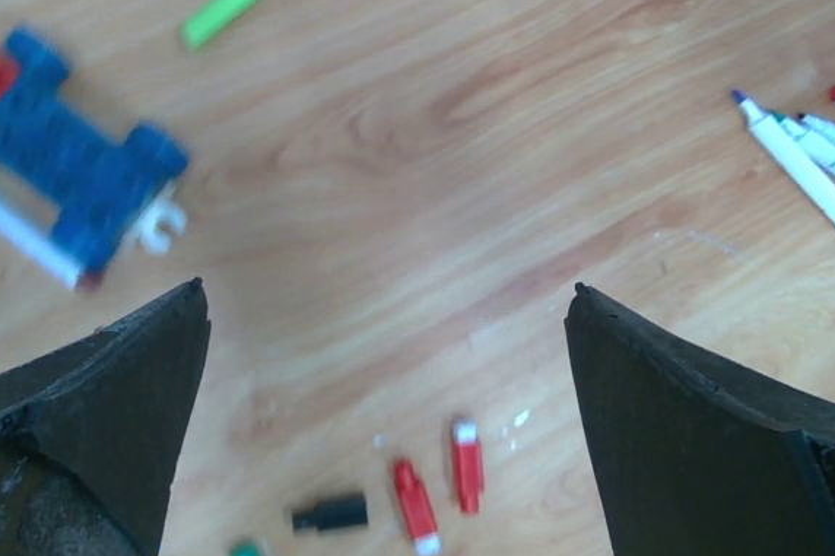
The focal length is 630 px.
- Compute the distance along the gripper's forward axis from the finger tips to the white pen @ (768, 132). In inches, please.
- 6.4 in
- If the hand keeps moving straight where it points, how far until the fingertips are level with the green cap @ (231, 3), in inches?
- 7.0 in
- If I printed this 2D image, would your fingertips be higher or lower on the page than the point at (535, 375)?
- higher
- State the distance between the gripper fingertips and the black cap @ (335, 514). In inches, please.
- 6.6 in
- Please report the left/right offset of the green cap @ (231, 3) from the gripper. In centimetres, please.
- left 7.4 cm
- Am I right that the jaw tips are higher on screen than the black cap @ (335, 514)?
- yes
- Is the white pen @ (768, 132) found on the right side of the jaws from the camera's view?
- yes
